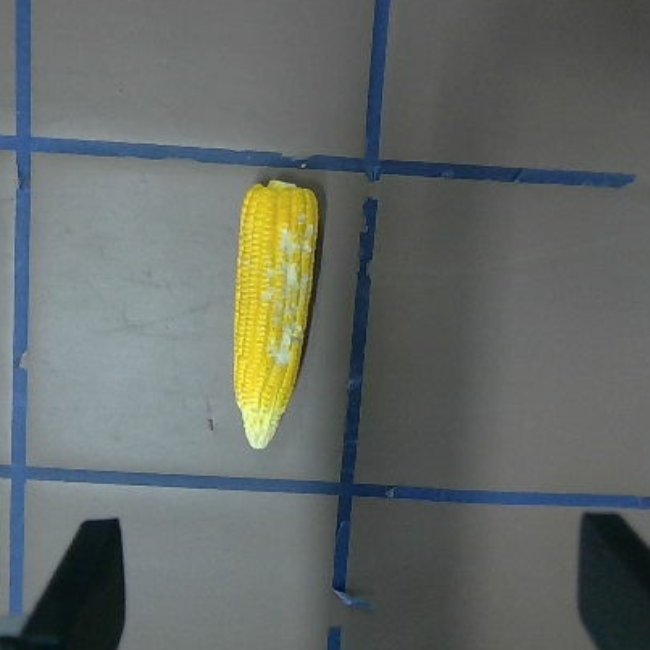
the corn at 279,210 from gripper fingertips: 33.2 cm.
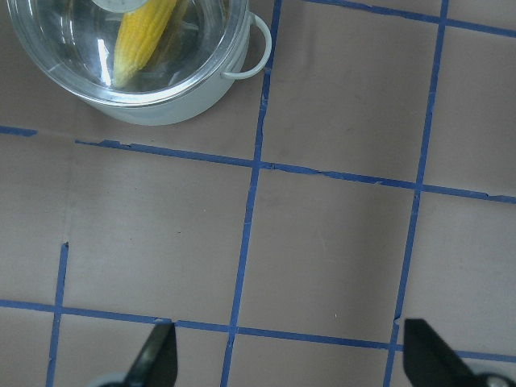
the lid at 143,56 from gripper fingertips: 37.8 cm.
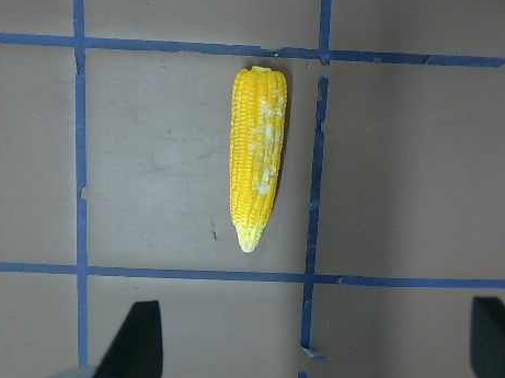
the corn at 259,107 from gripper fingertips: 31.3 cm.
